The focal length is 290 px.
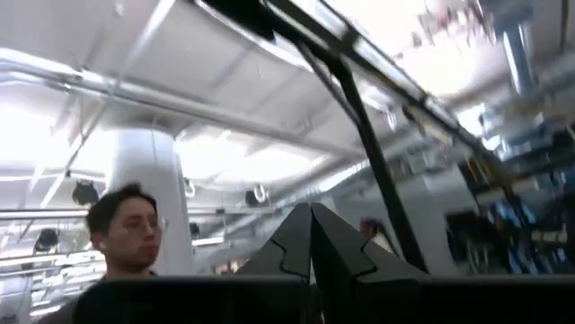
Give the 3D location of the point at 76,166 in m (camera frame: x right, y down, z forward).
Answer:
(-2.375, 0.026, 3.262)

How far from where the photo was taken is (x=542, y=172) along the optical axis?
4.31 metres

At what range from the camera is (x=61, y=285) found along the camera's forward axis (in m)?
4.50

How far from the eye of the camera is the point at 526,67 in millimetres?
3461

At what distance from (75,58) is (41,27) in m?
0.27

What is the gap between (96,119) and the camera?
8.345ft

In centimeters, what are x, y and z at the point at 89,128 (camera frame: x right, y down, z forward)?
(-180.8, -32.4, 264.3)

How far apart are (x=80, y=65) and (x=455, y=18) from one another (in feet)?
10.88

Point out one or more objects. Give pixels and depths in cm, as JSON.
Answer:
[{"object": "person", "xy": [126, 238], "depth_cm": 75.6}]

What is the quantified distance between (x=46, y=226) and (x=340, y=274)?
570.7 cm

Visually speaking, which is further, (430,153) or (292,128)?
(430,153)

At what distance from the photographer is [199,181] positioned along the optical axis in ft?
14.71

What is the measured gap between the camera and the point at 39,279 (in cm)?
440.3

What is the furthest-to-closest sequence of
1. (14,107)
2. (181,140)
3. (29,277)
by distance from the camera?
1. (29,277)
2. (181,140)
3. (14,107)

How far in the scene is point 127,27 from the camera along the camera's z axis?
6.668 ft

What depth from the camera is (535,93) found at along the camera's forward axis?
4055 mm

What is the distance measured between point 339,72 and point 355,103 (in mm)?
133

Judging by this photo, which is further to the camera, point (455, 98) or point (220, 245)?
point (220, 245)
